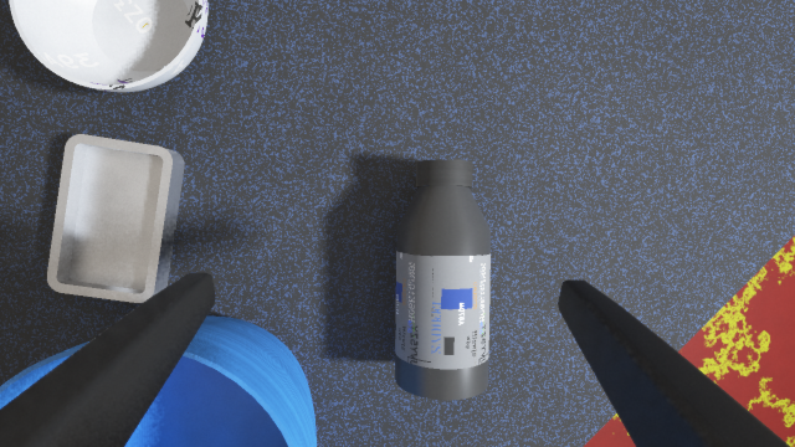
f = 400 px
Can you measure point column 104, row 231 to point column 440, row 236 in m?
About 0.187 m

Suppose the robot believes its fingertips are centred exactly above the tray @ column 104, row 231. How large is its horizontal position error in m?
About 0.148 m

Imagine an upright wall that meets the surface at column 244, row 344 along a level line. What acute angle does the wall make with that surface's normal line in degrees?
About 84 deg

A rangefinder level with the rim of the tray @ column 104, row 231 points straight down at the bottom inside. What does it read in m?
About 0.009 m

